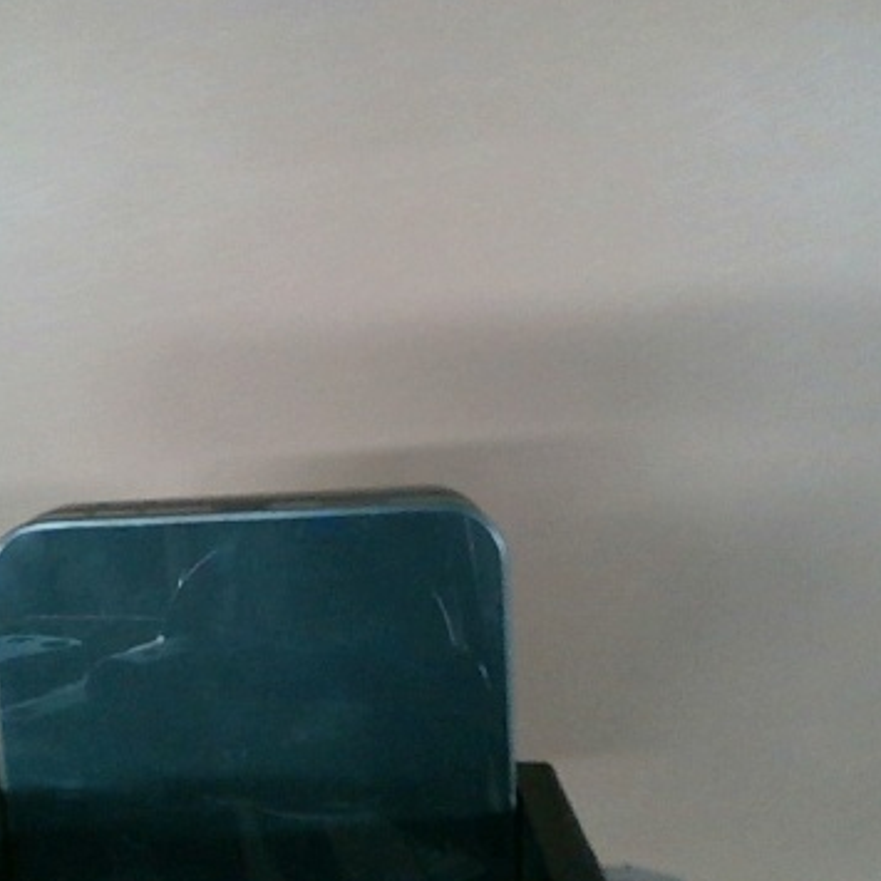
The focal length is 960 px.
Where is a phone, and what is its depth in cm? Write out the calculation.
Location: (254, 696)
Endpoints: (3, 781), (511, 759)
Apparent size = √((511 - 3)² + (781 - 759)²) = 508 px
Real size ≈ 7.2 cm
Depth = focal length × real size / apparent size = 960 × 7.2 / 508 = 13.6 cm
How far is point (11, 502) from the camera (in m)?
0.242
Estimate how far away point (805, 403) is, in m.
0.249
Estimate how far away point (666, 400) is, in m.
0.247
